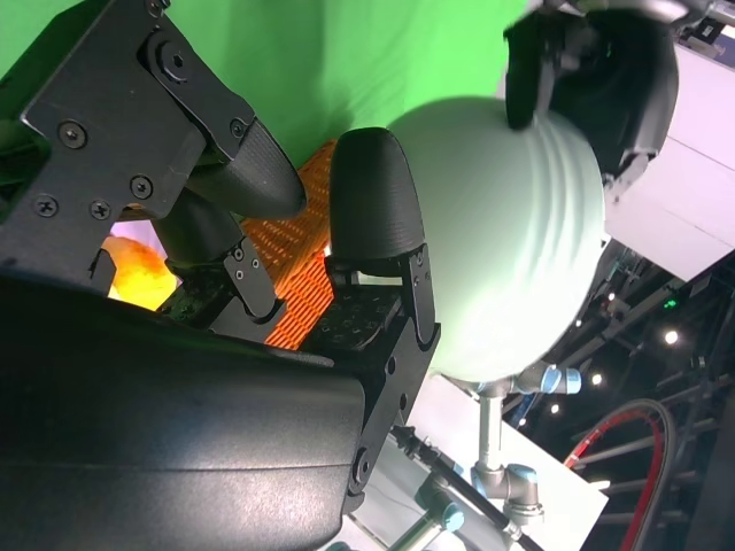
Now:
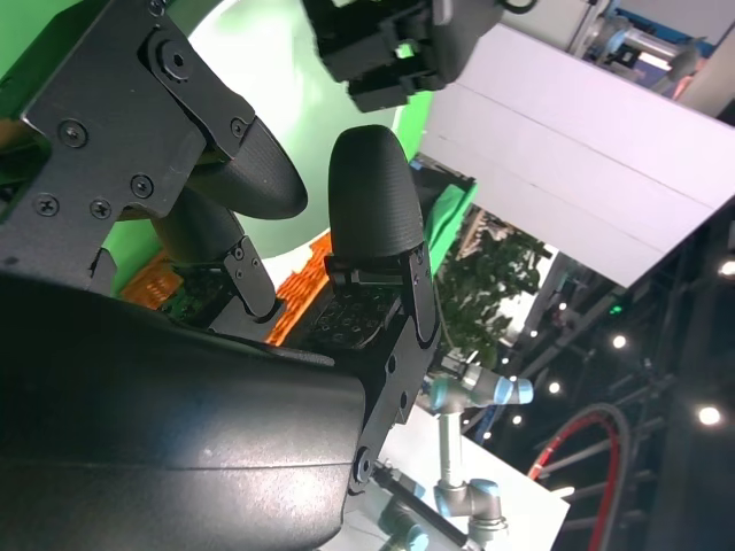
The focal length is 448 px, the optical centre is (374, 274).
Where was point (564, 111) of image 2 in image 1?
hidden
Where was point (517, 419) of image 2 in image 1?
[555, 408]
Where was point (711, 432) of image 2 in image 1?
out of view
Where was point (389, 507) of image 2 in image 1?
[427, 484]
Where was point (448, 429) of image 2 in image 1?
[489, 413]
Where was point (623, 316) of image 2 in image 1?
[677, 310]
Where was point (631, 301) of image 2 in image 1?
[687, 295]
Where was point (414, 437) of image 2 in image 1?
[455, 418]
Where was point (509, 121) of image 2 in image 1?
hidden
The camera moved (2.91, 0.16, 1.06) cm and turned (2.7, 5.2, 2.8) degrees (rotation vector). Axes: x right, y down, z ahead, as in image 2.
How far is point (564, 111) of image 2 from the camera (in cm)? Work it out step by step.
Same point in image 1: hidden, so can't triangulate
Depth by eye ~ 237.3 cm
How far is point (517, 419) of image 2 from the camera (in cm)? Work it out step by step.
Same point in image 1: (555, 408)
Lens distortion: small
With the camera's turn undone = (555, 408) rotated by (-2.7, -5.2, -2.8) degrees = (518, 419)
Shift in x = 518 - 517 = 1 px, too small to triangulate
Depth by eye ~ 603.3 cm
